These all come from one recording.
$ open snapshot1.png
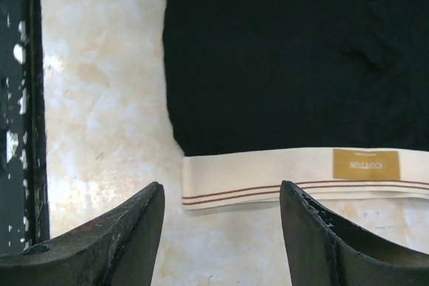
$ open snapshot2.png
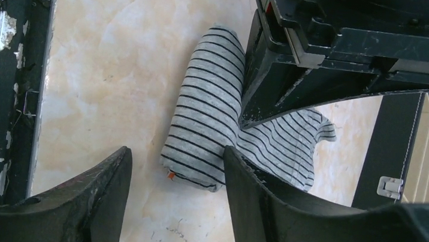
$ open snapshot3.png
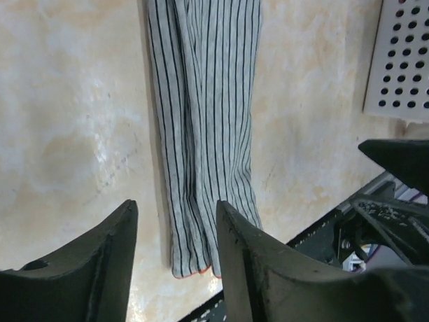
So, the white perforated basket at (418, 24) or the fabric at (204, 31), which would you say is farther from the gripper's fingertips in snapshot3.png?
The white perforated basket.
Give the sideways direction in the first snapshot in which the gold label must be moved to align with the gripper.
Left.
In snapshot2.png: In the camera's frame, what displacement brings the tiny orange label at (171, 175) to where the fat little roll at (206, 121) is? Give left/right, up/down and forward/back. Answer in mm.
Right by 21 mm, then up by 34 mm, then back by 8 mm.
